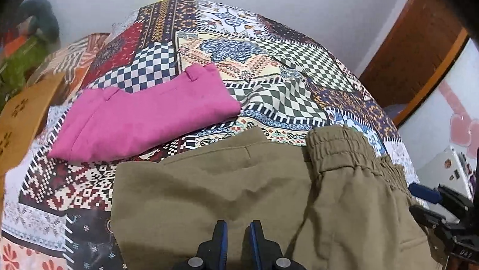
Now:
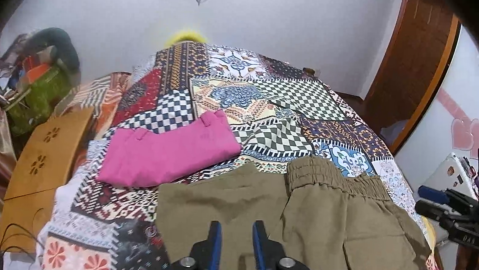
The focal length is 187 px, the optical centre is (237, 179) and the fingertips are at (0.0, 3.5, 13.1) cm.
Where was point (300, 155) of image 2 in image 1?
[315, 124]
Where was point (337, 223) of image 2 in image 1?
[391, 229]
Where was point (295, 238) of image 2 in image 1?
[337, 251]
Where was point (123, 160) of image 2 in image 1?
[83, 127]
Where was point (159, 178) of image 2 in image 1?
[125, 149]
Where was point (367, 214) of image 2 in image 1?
[404, 212]
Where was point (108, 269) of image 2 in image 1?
out of view
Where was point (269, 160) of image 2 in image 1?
[277, 127]
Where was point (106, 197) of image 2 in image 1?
[61, 178]
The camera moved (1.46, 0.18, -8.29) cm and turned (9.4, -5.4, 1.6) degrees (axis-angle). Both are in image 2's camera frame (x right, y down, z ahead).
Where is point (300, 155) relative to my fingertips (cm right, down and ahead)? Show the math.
Same point in image 1: (315, 124)
Lens distortion: too large to triangulate
Depth by eye: about 31.2 cm
Right of the camera: about 11.1 cm
Down from the camera: about -4.2 cm
From the fingertips = (right, down, depth) - fingertips = (11.1, -4.2, 31.2) - (0.0, 3.5, 13.1) = (11.1, -7.7, 18.1) cm
Would the fingertips close on that exact spot? no
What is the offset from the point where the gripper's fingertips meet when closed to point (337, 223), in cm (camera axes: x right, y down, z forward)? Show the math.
Same point in image 1: (391, 229)
Lens distortion: too large to triangulate
Depth by eye: about 15.7 cm
Right of the camera: about 9.6 cm
Down from the camera: about 4.2 cm
From the fingertips = (right, down, depth) - fingertips = (9.6, 4.2, 15.7) - (0.0, 3.5, 13.1) = (9.6, 0.7, 2.6) cm
Would the fingertips close on that exact spot? no
